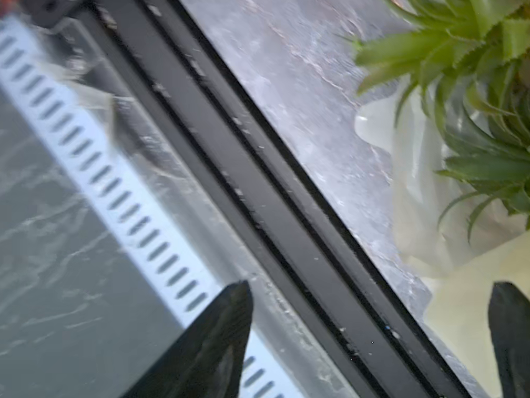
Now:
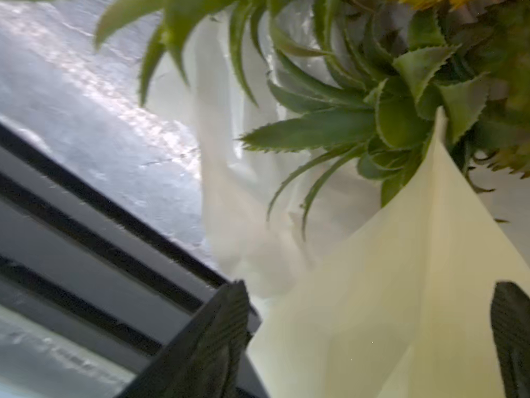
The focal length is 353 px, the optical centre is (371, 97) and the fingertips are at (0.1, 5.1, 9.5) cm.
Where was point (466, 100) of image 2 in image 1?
out of view
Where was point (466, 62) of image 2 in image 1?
out of view
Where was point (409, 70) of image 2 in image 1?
out of view
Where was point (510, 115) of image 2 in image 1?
out of view
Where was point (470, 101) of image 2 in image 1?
out of view
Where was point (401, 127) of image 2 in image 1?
out of view
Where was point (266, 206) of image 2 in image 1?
[433, 221]
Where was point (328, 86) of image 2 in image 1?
[492, 138]
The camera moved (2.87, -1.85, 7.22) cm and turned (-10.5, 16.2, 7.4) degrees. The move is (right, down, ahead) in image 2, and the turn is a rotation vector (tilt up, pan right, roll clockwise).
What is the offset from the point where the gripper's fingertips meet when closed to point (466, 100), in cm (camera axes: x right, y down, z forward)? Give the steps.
Match in image 1: out of view, so can't triangulate
Depth by eye ≈ 13.4 cm
Right of the camera = (x - centre x) * depth / focal length = (466 - 371) * 13.4 / 353 = 3.6 cm
Down from the camera = (y - centre y) * depth / focal length = (100 - 97) * 13.4 / 353 = 0.1 cm
Offset = (right, down, depth) - fingertips = (3.6, 0.1, 13.4) - (0.1, 5.1, 9.5) = (3.5, -5.0, 3.9) cm
Is that point where the fingertips would close? no
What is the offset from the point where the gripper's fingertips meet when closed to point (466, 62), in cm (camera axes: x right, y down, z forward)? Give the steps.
Match in image 1: out of view, so can't triangulate
Depth by eye ≈ 15.3 cm
Right of the camera = (x - centre x) * depth / focal length = (466 - 371) * 15.3 / 353 = 4.1 cm
Down from the camera = (y - centre y) * depth / focal length = (62 - 97) * 15.3 / 353 = -1.5 cm
Offset = (right, down, depth) - fingertips = (4.1, -1.5, 15.3) - (0.1, 5.1, 9.5) = (4.0, -6.6, 5.8) cm
Is that point where the fingertips would close? no
